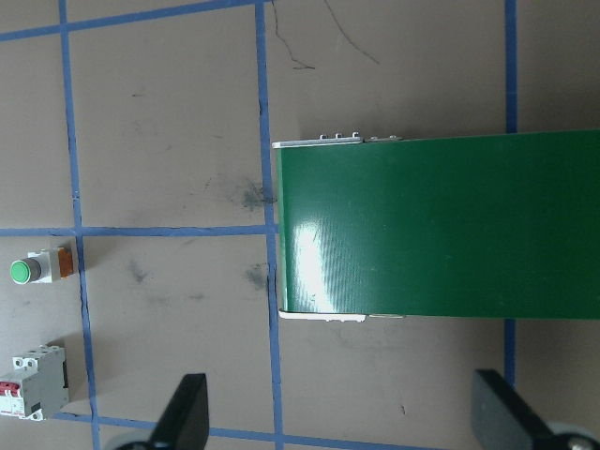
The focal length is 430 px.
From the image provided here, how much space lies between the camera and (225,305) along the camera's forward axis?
19.28 inches

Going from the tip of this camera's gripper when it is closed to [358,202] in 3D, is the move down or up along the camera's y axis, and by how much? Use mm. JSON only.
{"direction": "up", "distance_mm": 78}

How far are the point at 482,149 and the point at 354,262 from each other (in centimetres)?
14.2

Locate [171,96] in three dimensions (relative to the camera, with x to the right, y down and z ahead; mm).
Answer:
(-148, -142, 481)

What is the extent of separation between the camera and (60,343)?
54.4 cm

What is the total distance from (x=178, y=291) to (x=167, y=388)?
12.1 cm

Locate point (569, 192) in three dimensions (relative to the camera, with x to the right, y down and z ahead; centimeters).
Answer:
(21.1, -2.5, 34.5)

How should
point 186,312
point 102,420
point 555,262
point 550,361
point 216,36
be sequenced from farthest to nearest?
point 102,420 > point 186,312 > point 216,36 > point 550,361 > point 555,262

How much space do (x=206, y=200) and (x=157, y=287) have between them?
0.396 ft

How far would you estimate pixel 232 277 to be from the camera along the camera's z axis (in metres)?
0.485

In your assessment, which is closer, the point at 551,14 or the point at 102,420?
the point at 551,14

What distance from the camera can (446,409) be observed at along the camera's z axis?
445mm

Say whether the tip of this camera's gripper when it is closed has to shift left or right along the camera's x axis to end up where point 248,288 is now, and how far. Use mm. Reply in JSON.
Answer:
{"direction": "left", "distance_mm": 73}

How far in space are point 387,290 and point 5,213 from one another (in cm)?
48.5

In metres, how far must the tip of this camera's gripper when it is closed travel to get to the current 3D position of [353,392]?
0.331

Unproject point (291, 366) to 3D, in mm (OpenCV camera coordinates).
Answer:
(-14, 157, 479)

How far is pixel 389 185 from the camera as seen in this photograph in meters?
0.372

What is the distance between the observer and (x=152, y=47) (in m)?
0.480

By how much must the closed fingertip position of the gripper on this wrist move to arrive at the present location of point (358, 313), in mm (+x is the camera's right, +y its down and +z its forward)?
(36, 21, 224)

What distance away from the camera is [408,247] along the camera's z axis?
1.225 ft

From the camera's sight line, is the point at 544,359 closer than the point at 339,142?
No

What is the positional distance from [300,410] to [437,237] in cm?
25.4

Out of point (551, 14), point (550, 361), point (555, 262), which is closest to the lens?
point (555, 262)

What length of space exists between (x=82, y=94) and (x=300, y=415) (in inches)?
17.52

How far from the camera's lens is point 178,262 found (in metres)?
0.498

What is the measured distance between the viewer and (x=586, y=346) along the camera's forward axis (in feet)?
1.344

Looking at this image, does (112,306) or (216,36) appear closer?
(216,36)
